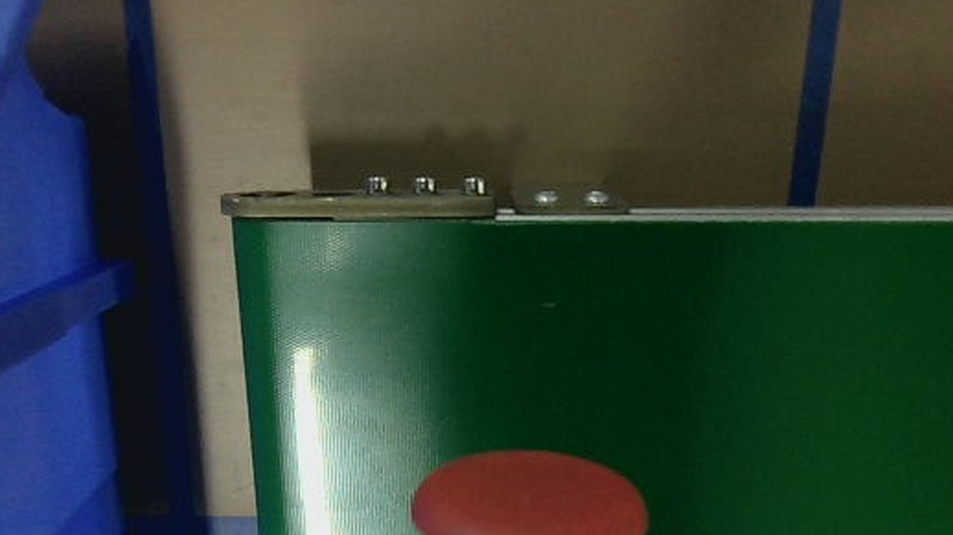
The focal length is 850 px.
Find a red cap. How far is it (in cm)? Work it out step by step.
Pixel: (541, 513)
Opposite edges: (416, 496), (645, 531)
Size in pixels = sqrt((645 - 416)^2 + (531 - 496)^2) = 232 px
Actual size: about 3.9 cm
Distance = focal length * actual size / size in pixels = 850 * 3.9 / 232 = 14.3 cm
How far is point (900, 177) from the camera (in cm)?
30.9
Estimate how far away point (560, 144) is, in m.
0.308
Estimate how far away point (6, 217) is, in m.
0.249
